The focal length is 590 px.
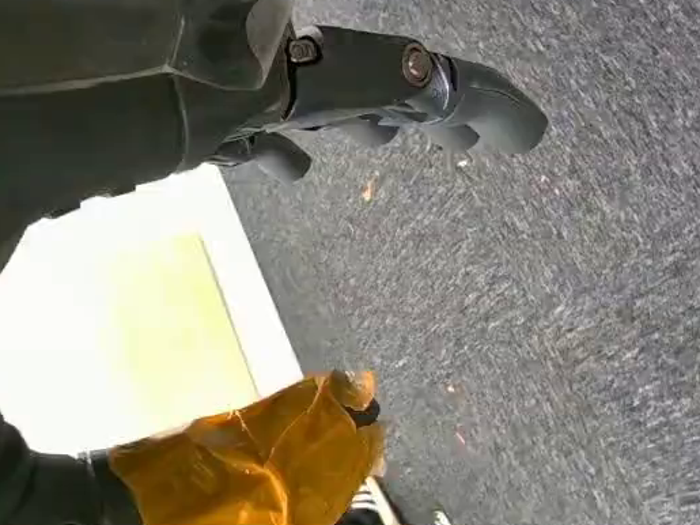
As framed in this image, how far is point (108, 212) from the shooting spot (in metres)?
1.578

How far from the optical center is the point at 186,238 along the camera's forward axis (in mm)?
1659

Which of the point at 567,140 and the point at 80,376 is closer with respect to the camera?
the point at 567,140

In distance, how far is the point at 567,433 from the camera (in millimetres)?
763

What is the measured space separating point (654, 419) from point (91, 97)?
662 mm

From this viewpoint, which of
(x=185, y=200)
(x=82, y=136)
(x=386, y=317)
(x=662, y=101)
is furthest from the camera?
(x=185, y=200)

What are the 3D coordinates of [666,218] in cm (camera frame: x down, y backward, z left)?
(-4.6, -58.6, -32.5)

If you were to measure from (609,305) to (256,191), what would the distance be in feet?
3.259

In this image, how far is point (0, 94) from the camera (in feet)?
0.600

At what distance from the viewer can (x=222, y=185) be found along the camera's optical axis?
5.488 ft

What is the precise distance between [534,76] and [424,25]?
0.746 ft

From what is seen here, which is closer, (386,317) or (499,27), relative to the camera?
(499,27)

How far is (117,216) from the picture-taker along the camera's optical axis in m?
1.592

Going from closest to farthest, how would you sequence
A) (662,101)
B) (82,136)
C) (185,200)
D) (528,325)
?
(82,136), (662,101), (528,325), (185,200)

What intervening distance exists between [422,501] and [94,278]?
3.145 feet

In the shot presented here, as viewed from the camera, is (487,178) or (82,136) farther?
(487,178)

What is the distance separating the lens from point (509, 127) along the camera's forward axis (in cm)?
31.5

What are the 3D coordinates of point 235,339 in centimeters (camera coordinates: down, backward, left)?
(20.4, -155.8, 30.0)

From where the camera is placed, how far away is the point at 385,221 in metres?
1.039

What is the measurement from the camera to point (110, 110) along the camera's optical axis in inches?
7.98

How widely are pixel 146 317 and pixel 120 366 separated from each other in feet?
0.466

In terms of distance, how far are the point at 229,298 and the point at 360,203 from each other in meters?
0.650

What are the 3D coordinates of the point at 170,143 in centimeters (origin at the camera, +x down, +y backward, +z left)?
(-4.4, -22.2, 6.6)
